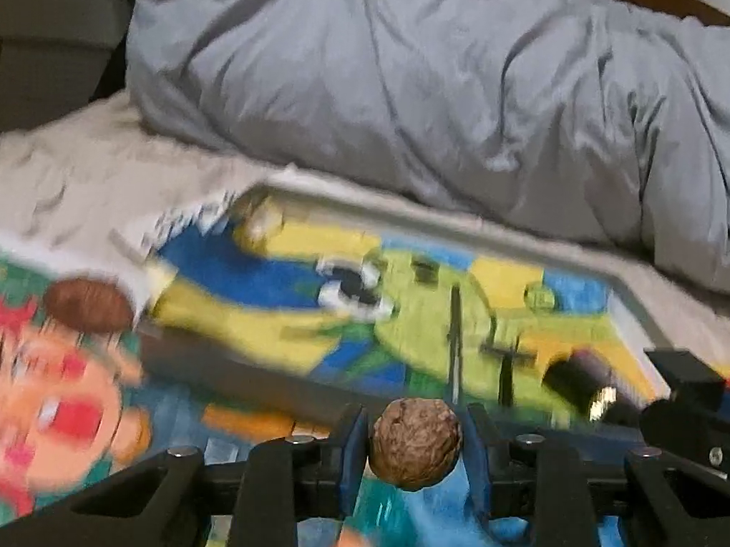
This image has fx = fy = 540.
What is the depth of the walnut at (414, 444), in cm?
15.1
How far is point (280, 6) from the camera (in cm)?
63.7
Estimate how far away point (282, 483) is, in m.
0.085
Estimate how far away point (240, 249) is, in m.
0.390
